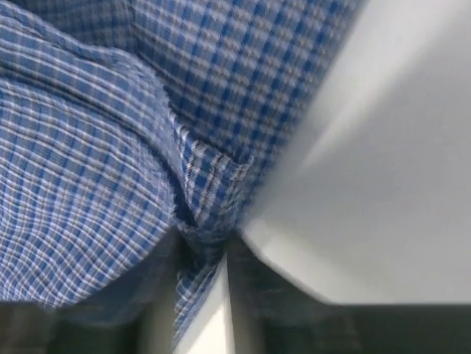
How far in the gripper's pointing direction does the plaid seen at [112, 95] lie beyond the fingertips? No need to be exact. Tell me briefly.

Approx. 5 centimeters.

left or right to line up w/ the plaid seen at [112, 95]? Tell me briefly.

For the plaid seen at [112, 95], it's left.

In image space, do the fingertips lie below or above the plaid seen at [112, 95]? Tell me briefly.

In the image, the fingertips are below the plaid seen at [112, 95].

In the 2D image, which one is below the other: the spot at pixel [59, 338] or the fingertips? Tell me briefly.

In the 2D image, the spot at pixel [59, 338] is below the fingertips.

